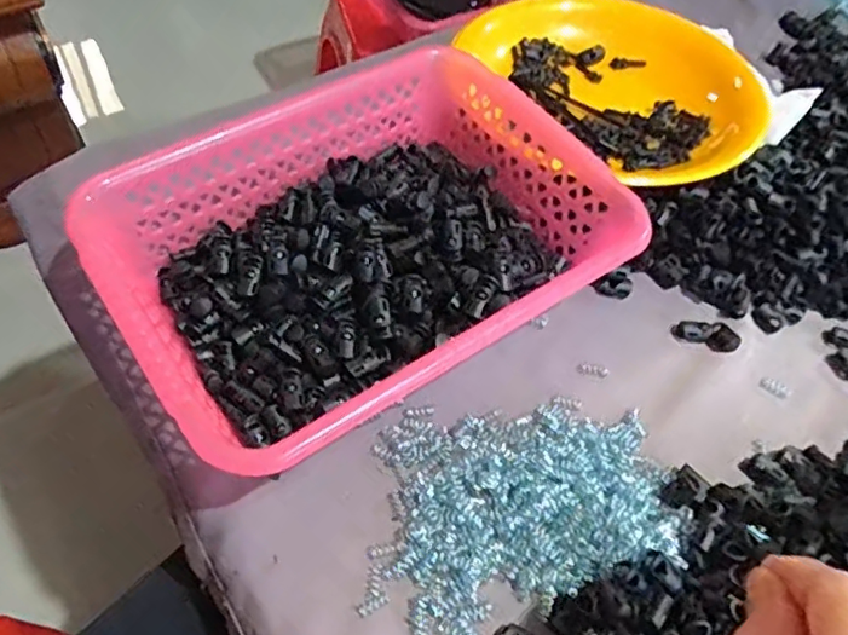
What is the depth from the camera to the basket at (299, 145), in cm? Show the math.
Edge pixels: (153, 394), (575, 136)
True size parallel to the image plane ≈ 32.1 cm
Size in pixels = sqrt((575 - 153)^2 + (394 - 136)^2) = 495 px
Focal length ≈ 680 px
Distance from the camera = focal length * true size / size in pixels = 680 * 32.1 / 495 = 44.1 cm
